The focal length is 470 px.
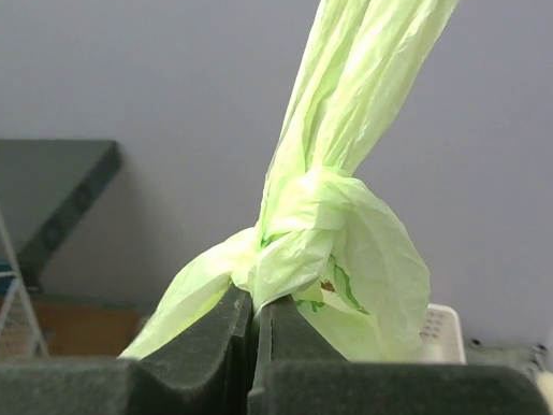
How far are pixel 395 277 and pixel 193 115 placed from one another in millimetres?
568

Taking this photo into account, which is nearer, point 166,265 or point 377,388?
point 377,388

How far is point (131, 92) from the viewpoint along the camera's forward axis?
25.87 inches

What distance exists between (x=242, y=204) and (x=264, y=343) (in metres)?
0.653

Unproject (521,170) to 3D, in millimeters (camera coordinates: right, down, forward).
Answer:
(345, -52, 653)

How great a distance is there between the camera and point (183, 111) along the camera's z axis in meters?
0.664

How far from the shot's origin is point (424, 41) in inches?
5.30

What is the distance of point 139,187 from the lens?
0.738 m

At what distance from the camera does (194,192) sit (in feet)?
2.403

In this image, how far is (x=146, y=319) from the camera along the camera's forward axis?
2.680ft

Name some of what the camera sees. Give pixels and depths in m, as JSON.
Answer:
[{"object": "knot", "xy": [319, 233], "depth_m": 0.122}]

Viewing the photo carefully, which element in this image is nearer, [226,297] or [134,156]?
[226,297]

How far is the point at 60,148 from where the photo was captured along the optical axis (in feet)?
2.224

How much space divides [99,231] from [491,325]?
2.306 feet

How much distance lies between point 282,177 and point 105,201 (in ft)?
2.265

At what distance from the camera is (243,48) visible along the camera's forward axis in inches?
23.96

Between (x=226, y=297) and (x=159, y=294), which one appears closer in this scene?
(x=226, y=297)

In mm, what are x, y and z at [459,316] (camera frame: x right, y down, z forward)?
(320, 192, 809)
